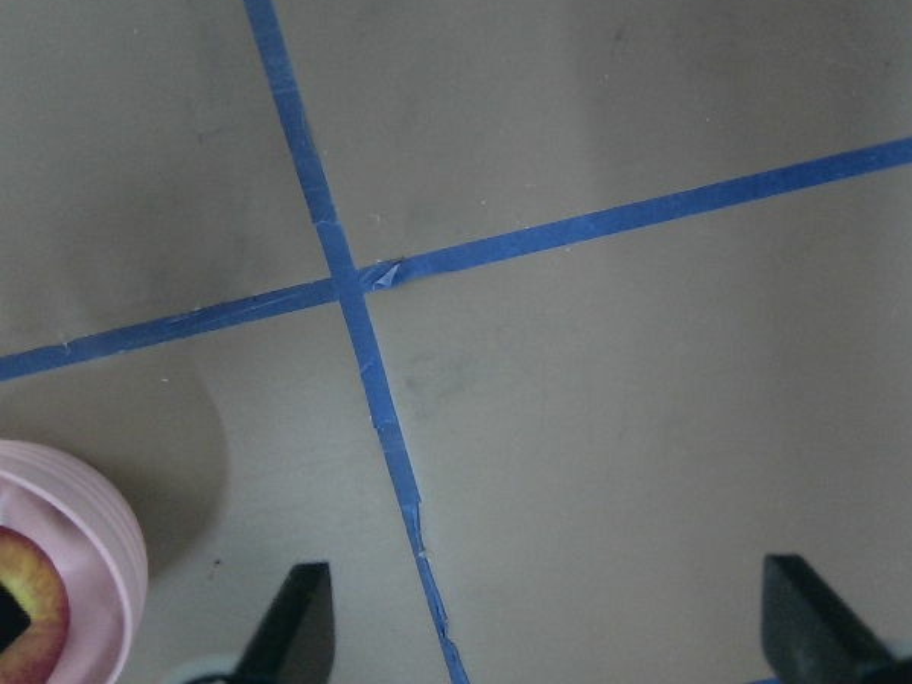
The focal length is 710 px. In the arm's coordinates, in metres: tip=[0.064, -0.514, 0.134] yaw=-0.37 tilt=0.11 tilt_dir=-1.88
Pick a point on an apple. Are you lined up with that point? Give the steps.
Apple: pixel (35, 611)
Spot straight below the gripper: (519, 391)
Error right in the image: about -0.175 m
Error up in the image: about -0.058 m
Image right, in the arm's axes = (cos(yaw), sin(yaw)) = (cos(-0.37), sin(-0.37)) = (0.932, -0.362)
Image up, in the arm's axes = (-sin(yaw), cos(yaw)) = (0.362, 0.932)
Move = error right * image right + error up * image up = -0.175 * (0.932, -0.362) + (-0.058) * (0.362, 0.932) = (-0.184, 0.009) m
Target = tip + move = (0.064, -0.514) + (-0.184, 0.009) = (-0.120, -0.505) m
Length of the move = sqrt((-0.184)^2 + 0.009^2) = 0.184 m
Lined up (within 0.02 m)? 0.184 >= 0.02, so no
